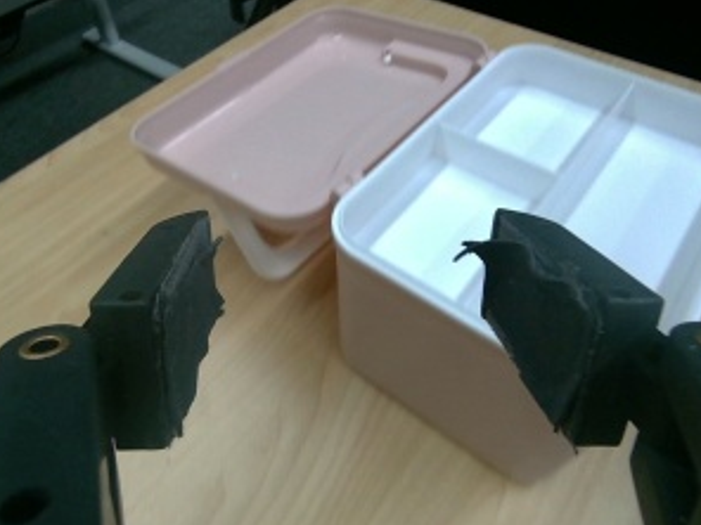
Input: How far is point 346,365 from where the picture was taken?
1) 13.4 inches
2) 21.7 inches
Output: 1) 13.4 inches
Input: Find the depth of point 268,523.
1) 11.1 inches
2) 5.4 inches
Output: 1) 11.1 inches
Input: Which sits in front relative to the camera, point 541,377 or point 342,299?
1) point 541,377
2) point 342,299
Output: 1) point 541,377
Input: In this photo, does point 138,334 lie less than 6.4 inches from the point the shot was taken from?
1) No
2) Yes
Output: 2) Yes
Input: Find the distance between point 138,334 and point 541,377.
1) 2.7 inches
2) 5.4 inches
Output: 1) 2.7 inches
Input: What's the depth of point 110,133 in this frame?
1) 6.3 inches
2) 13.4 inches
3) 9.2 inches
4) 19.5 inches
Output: 4) 19.5 inches
